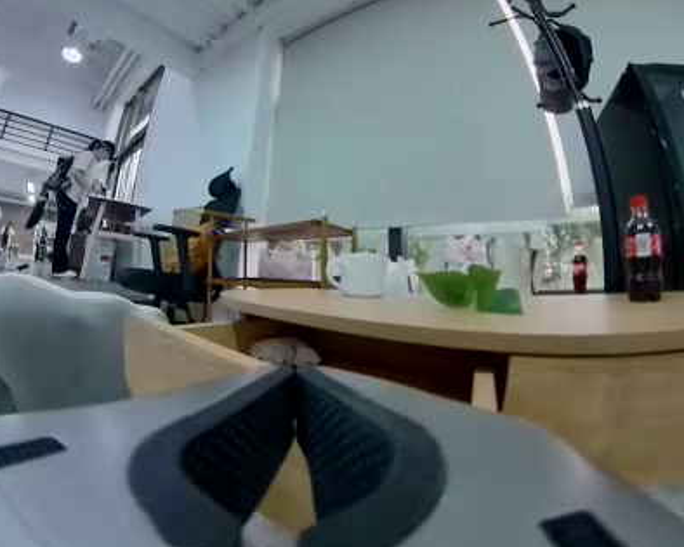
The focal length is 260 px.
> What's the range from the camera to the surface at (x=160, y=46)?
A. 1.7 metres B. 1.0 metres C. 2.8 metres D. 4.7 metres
A. 1.7 metres
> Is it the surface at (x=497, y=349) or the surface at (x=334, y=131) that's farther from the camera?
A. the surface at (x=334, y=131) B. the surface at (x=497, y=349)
A. the surface at (x=334, y=131)
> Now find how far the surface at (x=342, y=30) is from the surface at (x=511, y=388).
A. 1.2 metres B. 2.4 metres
B. 2.4 metres
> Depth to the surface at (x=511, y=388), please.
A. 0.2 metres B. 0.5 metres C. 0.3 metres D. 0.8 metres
A. 0.2 metres
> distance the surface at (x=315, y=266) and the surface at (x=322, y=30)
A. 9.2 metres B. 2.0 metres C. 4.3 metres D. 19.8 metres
B. 2.0 metres
